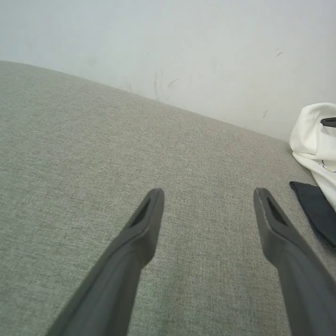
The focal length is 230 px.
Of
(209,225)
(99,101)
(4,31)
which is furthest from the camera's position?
(4,31)

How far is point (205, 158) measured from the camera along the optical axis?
0.277 m

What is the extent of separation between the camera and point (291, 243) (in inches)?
2.66

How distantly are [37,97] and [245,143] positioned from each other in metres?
0.286

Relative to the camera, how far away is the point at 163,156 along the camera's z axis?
0.868 ft

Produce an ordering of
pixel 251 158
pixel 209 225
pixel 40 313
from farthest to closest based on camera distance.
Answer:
pixel 251 158
pixel 209 225
pixel 40 313

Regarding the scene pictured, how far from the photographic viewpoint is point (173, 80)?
0.524 m

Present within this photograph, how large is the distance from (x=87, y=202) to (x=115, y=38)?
1.387 ft

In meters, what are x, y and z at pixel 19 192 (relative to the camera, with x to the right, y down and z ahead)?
(-0.112, 0.019, 0.202)

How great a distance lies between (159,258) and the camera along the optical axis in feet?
0.573

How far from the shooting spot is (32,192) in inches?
7.98

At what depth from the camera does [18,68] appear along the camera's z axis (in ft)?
1.290

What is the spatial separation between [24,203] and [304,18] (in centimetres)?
51.5

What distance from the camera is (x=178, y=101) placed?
1.816 feet

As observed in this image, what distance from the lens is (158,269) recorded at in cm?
16.9

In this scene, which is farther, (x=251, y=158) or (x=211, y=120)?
(x=211, y=120)

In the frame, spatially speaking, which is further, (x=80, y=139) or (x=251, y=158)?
(x=251, y=158)

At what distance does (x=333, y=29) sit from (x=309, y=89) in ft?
0.405

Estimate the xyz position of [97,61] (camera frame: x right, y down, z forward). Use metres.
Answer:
(-0.152, -0.233, 0.540)

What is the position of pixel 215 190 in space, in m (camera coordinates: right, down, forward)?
(0.048, 0.023, 0.234)

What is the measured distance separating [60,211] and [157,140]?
0.441 feet

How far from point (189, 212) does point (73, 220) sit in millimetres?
89

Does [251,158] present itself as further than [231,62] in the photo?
No
